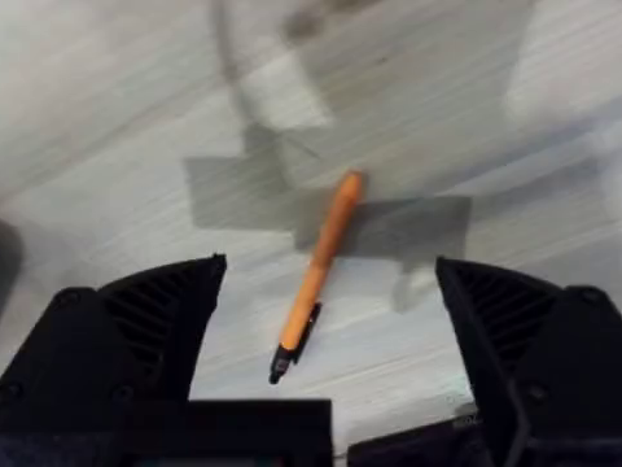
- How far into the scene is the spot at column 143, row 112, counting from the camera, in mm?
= 221
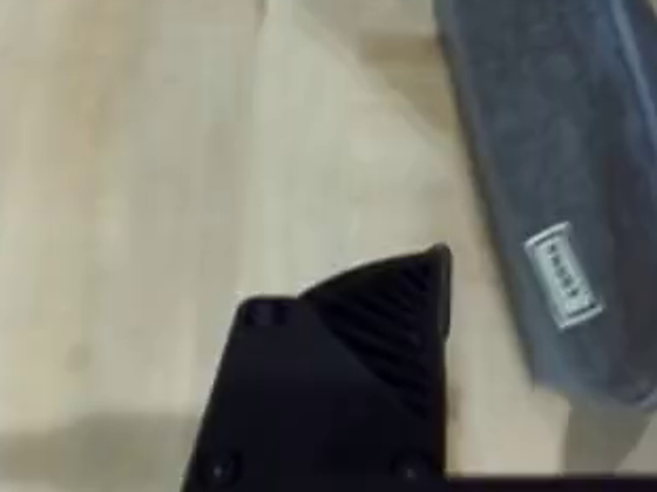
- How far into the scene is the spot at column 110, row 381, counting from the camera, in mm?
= 309
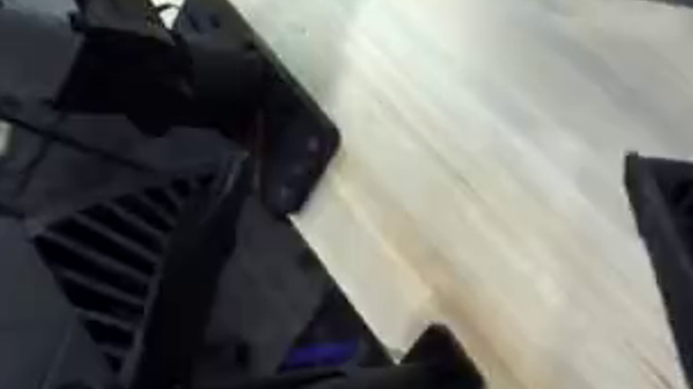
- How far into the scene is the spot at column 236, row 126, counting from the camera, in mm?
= 572
